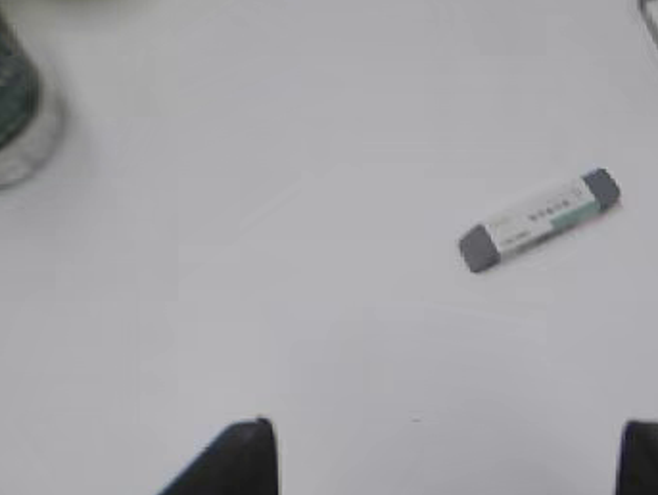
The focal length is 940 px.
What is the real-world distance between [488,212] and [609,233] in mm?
48

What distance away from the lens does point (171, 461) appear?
1.101 ft

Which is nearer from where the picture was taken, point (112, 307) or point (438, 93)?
point (112, 307)

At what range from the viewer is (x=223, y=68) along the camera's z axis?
1.355 ft

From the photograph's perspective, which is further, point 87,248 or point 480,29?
point 480,29

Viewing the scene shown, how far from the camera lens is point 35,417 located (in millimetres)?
349

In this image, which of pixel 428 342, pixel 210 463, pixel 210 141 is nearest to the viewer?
pixel 210 463

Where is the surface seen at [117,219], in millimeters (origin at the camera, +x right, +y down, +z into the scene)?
(-82, -11, 383)

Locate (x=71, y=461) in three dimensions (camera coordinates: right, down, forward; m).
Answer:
(-0.088, 0.074, 0.340)

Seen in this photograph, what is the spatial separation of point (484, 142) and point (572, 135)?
0.036 metres

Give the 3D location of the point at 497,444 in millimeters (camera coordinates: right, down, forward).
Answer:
(59, 68, 324)

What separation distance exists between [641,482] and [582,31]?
33.3 centimetres

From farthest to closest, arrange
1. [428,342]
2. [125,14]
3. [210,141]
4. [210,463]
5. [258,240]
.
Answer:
1. [125,14]
2. [210,141]
3. [258,240]
4. [428,342]
5. [210,463]

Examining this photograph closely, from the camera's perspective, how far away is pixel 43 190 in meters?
0.393

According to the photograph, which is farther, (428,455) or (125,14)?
(125,14)

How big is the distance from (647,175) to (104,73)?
23.3cm

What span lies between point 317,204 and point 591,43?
0.140 metres

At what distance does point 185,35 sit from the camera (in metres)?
0.424

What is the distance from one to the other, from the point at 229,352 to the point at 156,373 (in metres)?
0.027

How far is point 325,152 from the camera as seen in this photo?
38.8cm

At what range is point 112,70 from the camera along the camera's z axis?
1.373 feet

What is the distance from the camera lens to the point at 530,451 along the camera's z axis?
32.2cm

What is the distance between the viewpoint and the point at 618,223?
1.175ft
